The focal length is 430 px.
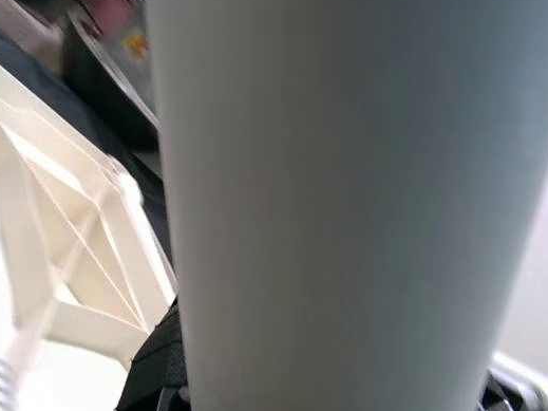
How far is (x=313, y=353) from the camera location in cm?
5.0

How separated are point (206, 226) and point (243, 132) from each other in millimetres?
12

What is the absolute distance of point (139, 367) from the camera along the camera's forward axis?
0.072 metres

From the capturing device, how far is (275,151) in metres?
0.042

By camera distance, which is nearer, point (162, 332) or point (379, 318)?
point (379, 318)

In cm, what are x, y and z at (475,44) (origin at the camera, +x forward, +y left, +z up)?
(3.8, -1.8, 1.4)

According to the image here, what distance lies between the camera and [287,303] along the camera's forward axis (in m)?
0.048

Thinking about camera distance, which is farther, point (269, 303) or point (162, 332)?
point (162, 332)

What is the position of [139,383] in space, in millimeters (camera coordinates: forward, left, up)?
(67, 21, -28)

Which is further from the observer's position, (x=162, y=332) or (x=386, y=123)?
(x=162, y=332)

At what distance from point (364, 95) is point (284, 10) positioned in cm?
1.0

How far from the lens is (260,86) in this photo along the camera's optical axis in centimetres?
4.1

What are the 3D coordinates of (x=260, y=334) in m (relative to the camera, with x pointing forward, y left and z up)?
(0.050, 0.002, -0.015)

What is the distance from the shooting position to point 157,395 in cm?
6.4

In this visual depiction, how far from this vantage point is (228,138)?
0.044 meters

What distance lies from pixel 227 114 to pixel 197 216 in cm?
1.3

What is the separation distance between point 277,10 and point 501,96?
0.072 feet

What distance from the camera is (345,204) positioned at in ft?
0.141

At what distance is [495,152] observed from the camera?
42 millimetres

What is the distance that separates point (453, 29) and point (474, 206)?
1.7 cm
